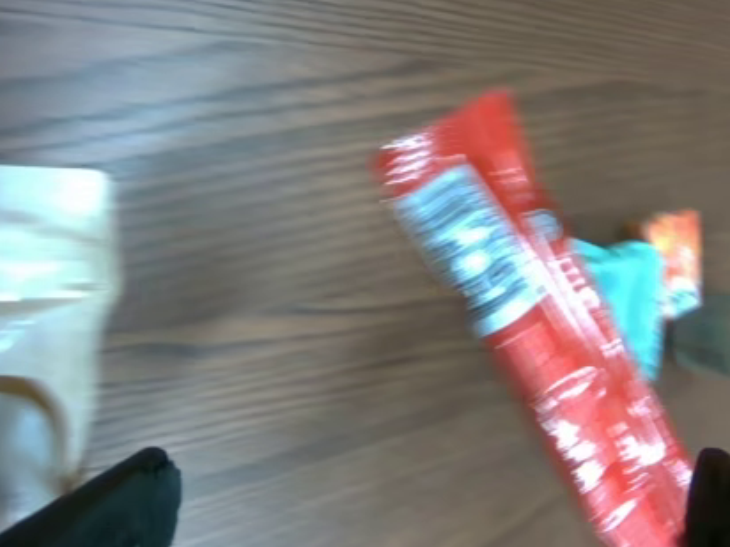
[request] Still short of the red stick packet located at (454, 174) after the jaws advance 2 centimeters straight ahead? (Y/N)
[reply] Y.
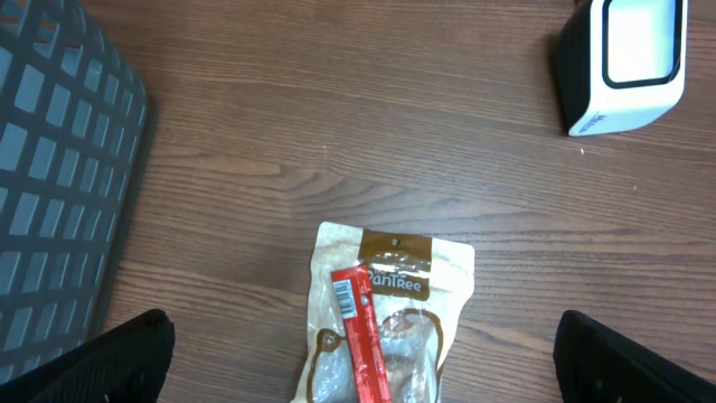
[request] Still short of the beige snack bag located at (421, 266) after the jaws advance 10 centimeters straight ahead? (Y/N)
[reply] Y.
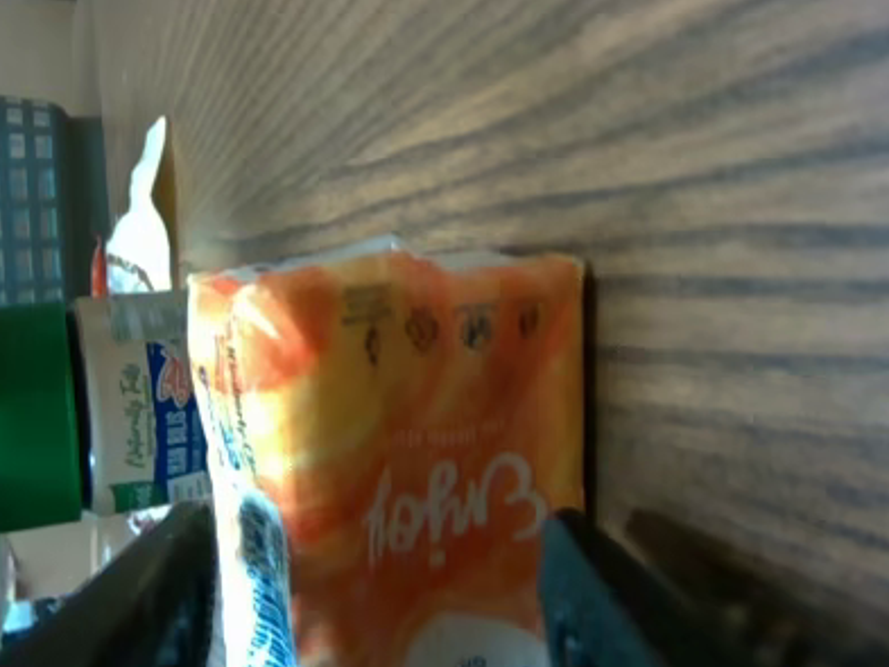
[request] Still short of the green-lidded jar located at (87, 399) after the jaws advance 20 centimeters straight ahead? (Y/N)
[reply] N.
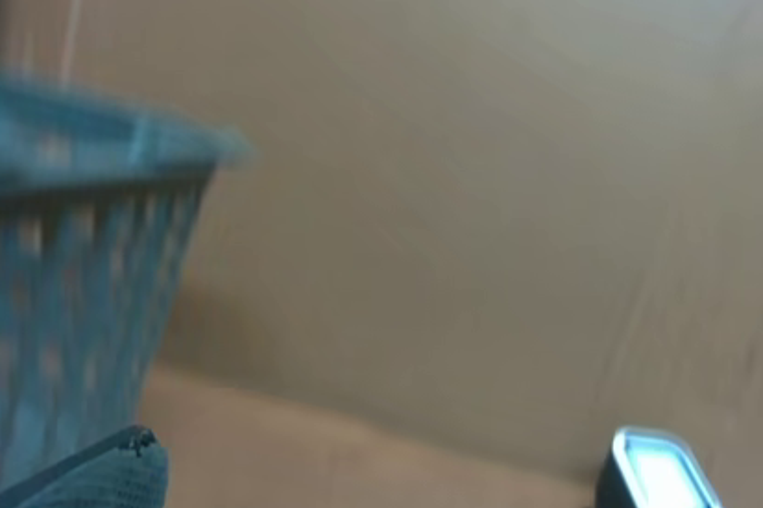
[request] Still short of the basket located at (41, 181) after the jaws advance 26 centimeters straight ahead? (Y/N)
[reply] N.
